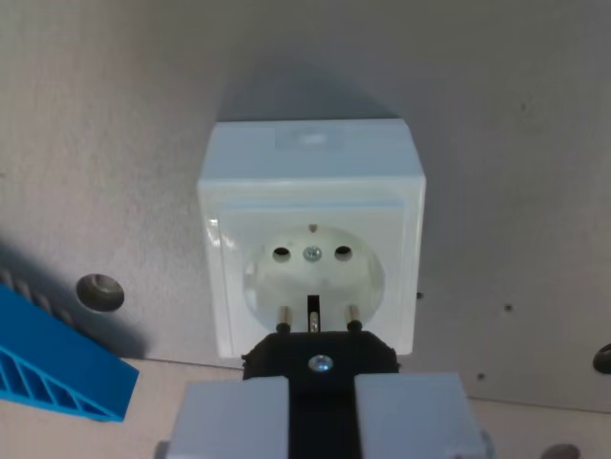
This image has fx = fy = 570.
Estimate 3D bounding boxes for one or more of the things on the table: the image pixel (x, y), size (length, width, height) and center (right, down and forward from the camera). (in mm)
white power socket: [330, 210], [60, 58, 51], [3, 0, 184] mm

